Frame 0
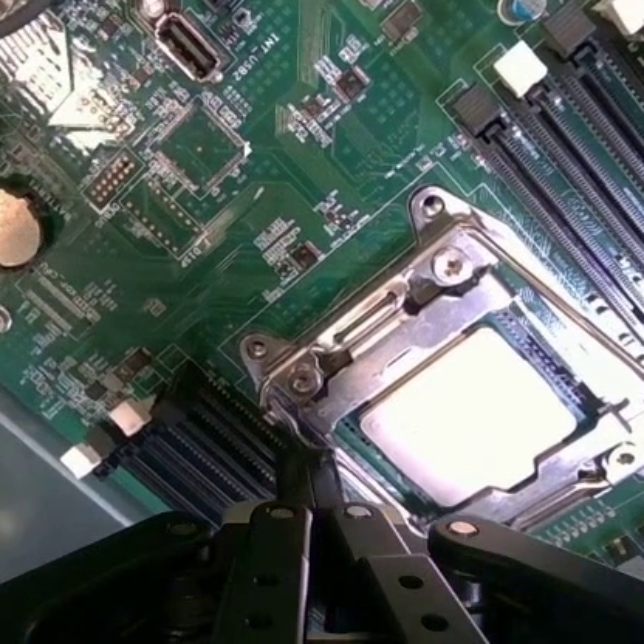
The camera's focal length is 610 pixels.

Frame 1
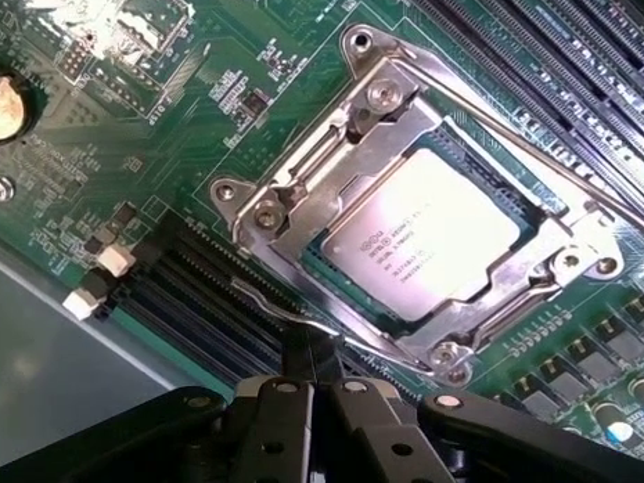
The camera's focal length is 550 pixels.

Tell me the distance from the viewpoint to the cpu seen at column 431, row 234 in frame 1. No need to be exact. About 0.15 meters
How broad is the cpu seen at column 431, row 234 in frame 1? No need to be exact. About 0.04 meters
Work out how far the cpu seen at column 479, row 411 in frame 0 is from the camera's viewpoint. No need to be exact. About 0.15 meters
